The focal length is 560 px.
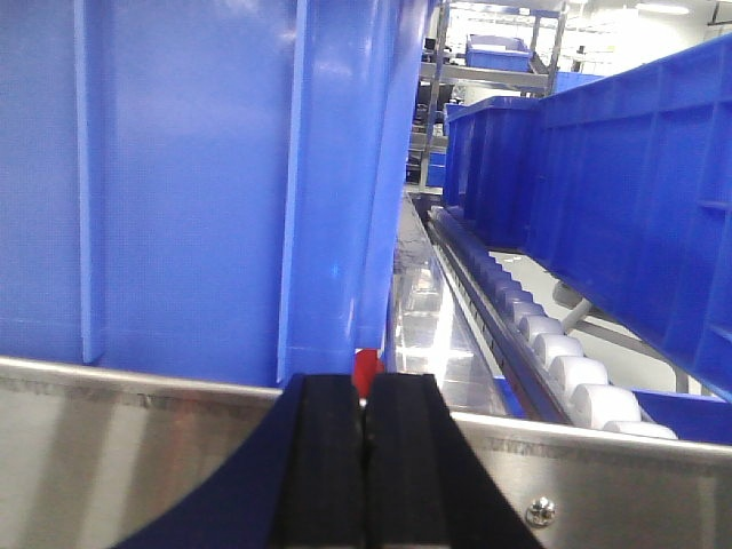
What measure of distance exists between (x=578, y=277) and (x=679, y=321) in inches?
5.34

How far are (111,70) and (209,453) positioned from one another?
0.129 metres

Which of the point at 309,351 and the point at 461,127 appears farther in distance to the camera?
the point at 461,127

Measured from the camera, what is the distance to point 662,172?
1.023 feet

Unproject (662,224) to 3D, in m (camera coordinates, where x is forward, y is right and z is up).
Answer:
(0.308, 0.172, 0.013)

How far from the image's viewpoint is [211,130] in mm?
191

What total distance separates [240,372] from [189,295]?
36 mm

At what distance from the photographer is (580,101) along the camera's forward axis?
1.480ft

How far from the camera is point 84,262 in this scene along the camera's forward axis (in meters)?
0.209

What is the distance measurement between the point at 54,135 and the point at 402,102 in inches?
4.82

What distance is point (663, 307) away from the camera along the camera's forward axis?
0.980 ft

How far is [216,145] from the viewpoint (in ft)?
0.635

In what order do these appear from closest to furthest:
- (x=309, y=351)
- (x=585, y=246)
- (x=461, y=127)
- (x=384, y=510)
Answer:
(x=384, y=510)
(x=309, y=351)
(x=585, y=246)
(x=461, y=127)

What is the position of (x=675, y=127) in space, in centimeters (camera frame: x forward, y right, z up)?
(30.3, 17.6, 6.6)

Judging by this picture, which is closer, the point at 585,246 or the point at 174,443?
the point at 174,443

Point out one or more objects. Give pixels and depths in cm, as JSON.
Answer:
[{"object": "white roller track", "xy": [549, 344], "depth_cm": 37.5}, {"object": "rail", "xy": [104, 435], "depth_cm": 18.0}]

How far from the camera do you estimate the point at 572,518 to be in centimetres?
19.2

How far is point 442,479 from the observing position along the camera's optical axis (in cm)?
7.8
